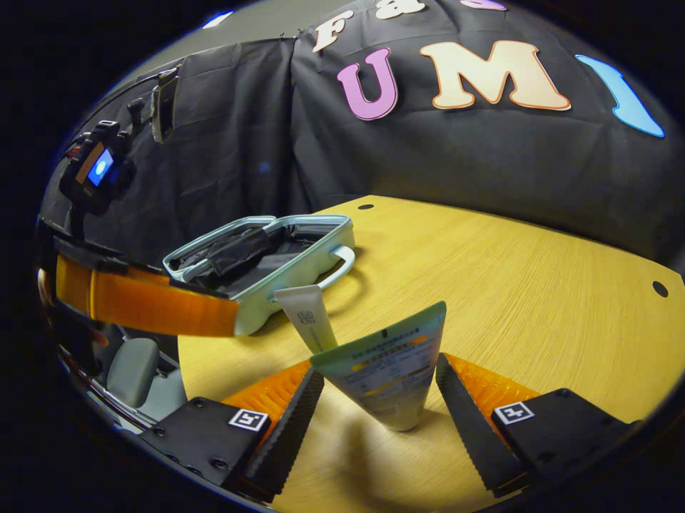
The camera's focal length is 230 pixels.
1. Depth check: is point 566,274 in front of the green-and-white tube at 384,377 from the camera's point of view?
No.
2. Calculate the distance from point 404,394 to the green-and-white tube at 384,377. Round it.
3 cm.
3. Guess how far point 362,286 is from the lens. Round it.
37 cm.
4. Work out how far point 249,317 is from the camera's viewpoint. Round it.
32 cm.
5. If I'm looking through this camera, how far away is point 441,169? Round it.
59 cm.
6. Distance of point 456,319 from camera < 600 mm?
Yes.
